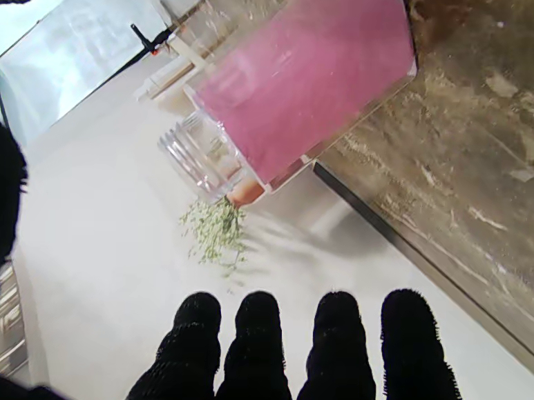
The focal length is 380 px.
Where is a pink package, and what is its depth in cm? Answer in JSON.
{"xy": [326, 60], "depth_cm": 17.7}
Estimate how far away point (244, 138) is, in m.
0.179
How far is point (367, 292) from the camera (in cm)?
55.4
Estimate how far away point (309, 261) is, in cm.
61.4
